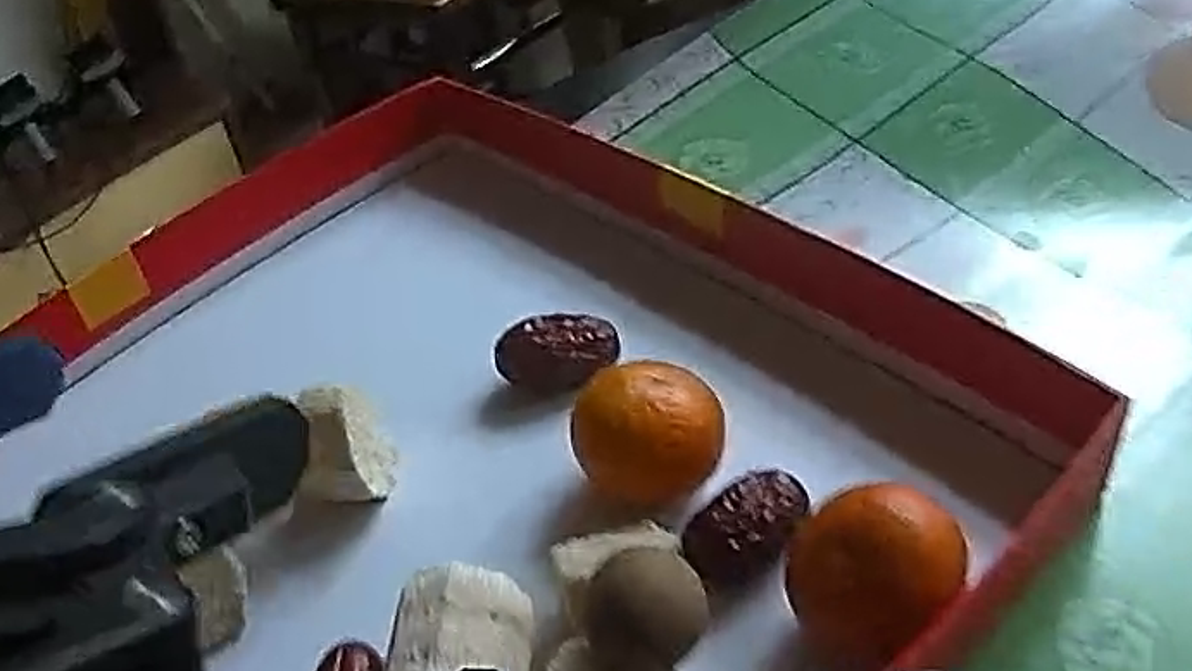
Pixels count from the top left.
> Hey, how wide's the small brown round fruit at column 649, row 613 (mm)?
About 22 mm, judging by the image.
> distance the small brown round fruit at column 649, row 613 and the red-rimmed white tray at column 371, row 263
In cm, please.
roughly 18.5 cm
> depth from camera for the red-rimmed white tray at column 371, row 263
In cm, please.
Estimated at 32.4 cm.
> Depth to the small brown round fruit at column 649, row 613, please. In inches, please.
I'd estimate 7.4 in.
